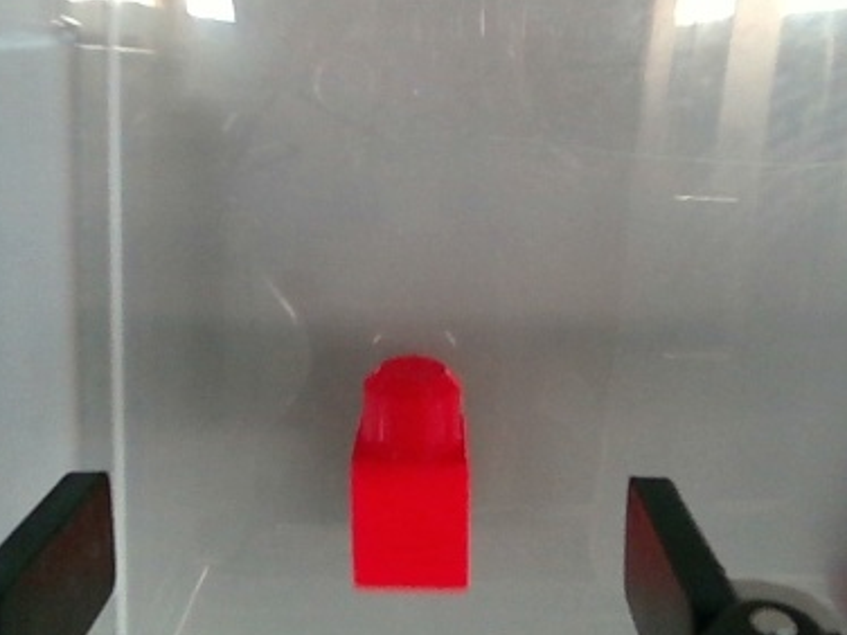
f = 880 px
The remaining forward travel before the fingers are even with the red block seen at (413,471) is 5.8 cm.
